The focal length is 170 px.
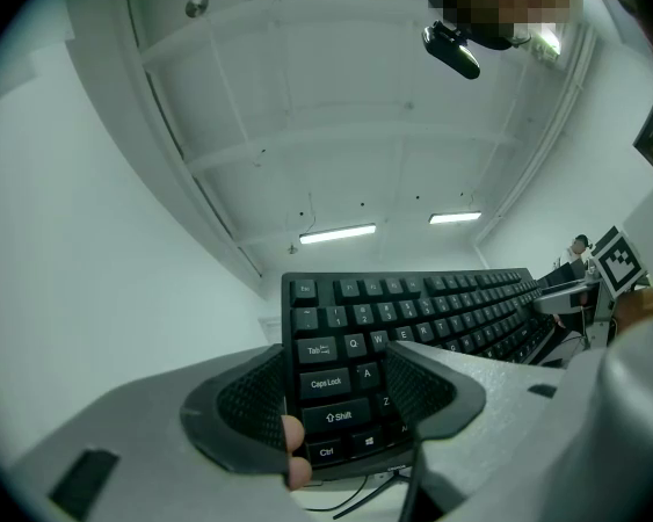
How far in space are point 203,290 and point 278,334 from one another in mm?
2016

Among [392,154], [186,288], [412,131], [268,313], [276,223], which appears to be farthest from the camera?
[268,313]

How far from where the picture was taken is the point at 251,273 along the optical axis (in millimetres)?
3669

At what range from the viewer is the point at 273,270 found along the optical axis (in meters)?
4.096

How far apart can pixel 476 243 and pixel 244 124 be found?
520.7 cm

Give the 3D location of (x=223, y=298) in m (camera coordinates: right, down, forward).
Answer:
(-1.405, 0.514, 2.185)

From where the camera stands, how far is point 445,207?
10.464 feet

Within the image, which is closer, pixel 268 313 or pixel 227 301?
pixel 227 301

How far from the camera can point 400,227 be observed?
3466mm

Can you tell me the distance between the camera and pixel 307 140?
1875mm

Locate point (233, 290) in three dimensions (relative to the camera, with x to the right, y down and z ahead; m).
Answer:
(-1.430, 0.456, 2.524)

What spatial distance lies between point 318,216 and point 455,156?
2630 mm

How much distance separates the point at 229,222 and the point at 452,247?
195.97 inches

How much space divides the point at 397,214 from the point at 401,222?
398mm

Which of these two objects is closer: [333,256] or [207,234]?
[207,234]

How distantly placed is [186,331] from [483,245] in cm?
567.9

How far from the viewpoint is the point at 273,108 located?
5.291ft

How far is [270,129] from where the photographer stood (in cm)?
181.2

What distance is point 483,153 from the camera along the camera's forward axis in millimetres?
2172

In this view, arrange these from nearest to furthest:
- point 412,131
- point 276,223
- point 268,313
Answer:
point 412,131, point 276,223, point 268,313

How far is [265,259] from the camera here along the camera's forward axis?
12.537 feet

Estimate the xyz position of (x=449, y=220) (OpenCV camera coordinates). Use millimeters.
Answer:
(2129, -697, 2616)
